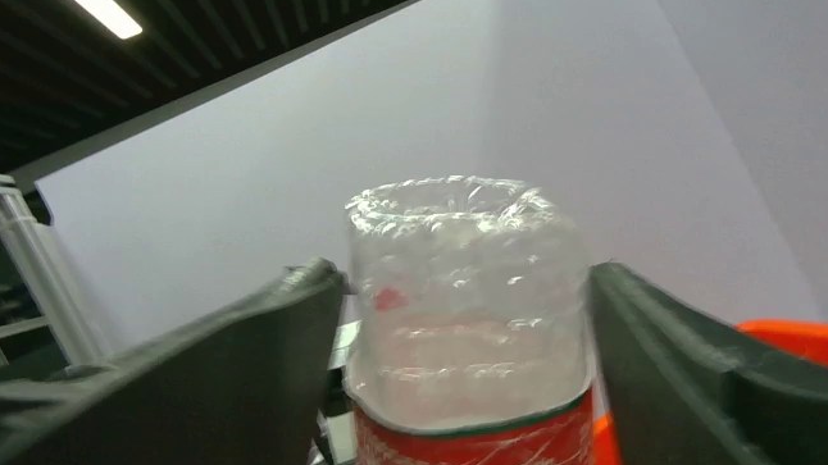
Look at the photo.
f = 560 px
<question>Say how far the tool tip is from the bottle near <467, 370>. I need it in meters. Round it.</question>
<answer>roughly 0.04 m</answer>
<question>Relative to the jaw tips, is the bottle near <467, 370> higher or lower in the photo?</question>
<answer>lower</answer>
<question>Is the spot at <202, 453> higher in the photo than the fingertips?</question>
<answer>no</answer>
